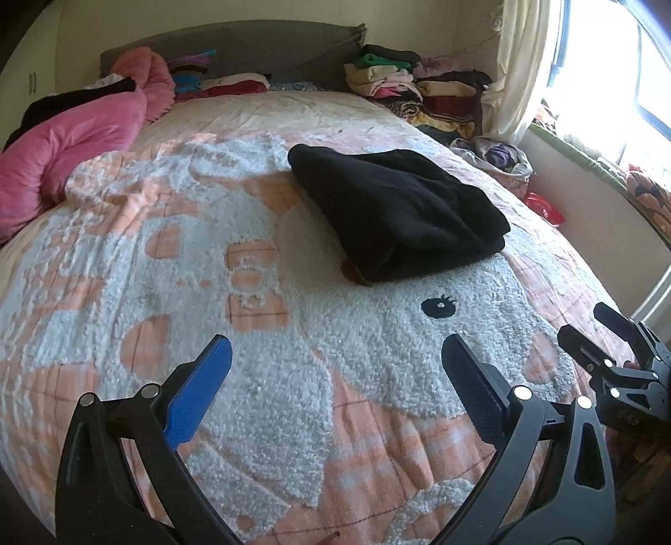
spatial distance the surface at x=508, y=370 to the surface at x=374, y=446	12.8 cm
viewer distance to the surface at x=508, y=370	16.5 cm
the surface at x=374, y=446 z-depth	12.2 cm
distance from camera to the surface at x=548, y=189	117.1 cm
